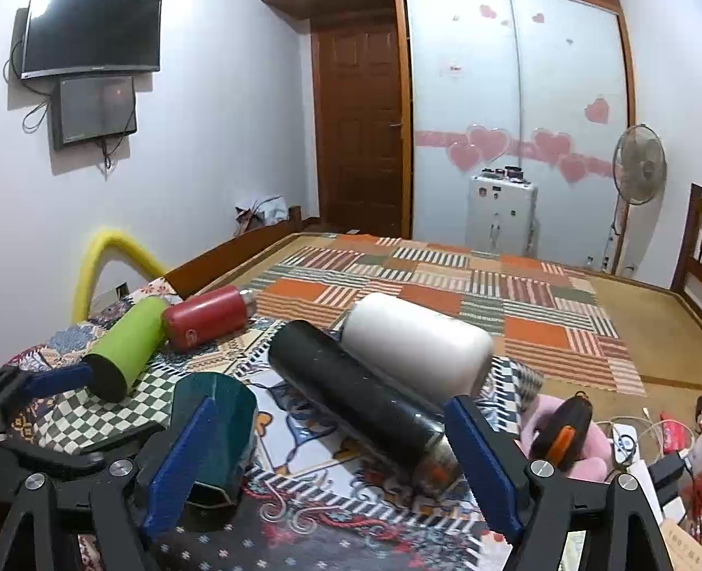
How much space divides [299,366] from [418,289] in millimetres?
736

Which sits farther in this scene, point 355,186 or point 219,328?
point 355,186

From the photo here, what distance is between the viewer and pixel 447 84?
1.758 m

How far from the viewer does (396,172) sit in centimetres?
265.1

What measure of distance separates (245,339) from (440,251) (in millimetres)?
1027

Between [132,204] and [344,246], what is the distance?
3.265 ft

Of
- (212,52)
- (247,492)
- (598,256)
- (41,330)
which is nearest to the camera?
(247,492)

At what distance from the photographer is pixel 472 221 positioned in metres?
1.725

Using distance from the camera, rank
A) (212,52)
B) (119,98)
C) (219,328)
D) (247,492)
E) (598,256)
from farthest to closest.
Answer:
(598,256)
(212,52)
(119,98)
(219,328)
(247,492)

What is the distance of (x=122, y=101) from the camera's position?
3.313 feet

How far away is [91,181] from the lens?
1025 mm

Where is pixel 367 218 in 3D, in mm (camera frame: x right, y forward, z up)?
(145, 2910, 593)

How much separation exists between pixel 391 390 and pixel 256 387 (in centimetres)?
15.9

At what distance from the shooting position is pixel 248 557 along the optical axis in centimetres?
15.5

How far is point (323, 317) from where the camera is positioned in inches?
32.84

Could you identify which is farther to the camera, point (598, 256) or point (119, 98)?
point (598, 256)

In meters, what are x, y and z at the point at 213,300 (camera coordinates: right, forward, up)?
(-0.176, 0.404, -0.017)

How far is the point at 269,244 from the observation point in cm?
136.6

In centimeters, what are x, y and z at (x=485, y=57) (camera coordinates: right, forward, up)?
(84.2, 158.9, 142.2)

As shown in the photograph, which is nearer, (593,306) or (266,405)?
(266,405)

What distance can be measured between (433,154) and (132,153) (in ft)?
5.623

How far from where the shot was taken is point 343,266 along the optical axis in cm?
114.6

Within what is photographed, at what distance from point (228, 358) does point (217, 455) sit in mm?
202
